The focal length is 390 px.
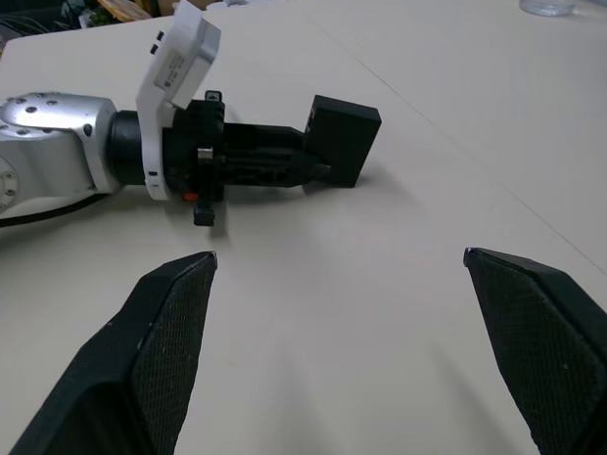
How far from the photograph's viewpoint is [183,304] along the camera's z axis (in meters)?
0.08

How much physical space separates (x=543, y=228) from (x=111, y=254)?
0.926ft

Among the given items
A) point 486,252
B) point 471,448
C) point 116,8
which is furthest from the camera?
point 116,8

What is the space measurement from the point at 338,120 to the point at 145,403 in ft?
0.70

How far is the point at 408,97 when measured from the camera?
15.00 inches

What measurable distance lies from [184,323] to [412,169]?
25.3cm

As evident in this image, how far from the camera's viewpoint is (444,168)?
29.9 cm

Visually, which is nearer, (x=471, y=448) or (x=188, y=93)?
(x=471, y=448)

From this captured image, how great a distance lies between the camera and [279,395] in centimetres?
17.9

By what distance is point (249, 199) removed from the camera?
27.4 centimetres

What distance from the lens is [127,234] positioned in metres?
0.25

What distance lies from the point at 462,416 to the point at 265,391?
0.09 m

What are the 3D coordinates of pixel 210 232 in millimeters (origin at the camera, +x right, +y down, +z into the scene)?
(-61, 3, 253)

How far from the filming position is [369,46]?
46.8cm

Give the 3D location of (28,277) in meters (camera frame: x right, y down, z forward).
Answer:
(-0.167, 0.030, 0.232)

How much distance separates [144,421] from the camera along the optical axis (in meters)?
0.06

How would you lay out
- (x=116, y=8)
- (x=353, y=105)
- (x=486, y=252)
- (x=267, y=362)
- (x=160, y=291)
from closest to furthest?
(x=160, y=291)
(x=486, y=252)
(x=267, y=362)
(x=353, y=105)
(x=116, y=8)

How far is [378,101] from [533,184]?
0.16m

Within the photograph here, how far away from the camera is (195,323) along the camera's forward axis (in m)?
0.09

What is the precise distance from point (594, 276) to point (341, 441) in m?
0.18

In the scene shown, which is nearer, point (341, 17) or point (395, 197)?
point (395, 197)

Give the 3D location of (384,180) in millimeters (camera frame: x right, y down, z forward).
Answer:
(60, -35, 288)

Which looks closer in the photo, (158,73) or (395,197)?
(158,73)
